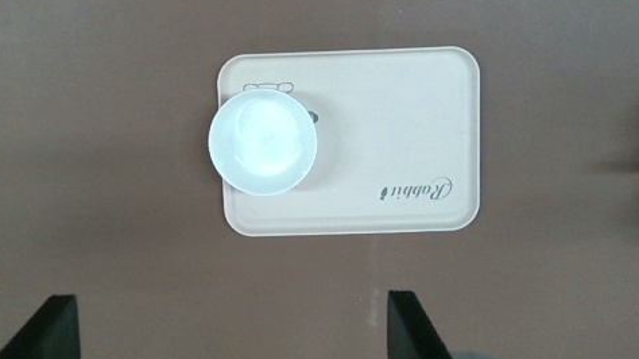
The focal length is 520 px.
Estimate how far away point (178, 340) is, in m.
0.662
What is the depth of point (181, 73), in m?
0.625
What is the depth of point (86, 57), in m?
0.627
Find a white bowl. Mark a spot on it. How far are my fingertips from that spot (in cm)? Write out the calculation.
Where the fingertips would meet: at (235, 302), depth ≈ 16.4 cm
White bowl: at (262, 139), depth ≈ 61.2 cm
Forward = object depth − fingertip depth = 61.2 − 16.4 = 44.8 cm
Right of the fingertips ≈ 0.3 cm
Down from the fingertips ≈ -2.1 cm
Distance = √(forward² + right² + down²) = √(44.8² + 0.3² + (-2.1)²) = 44.9 cm
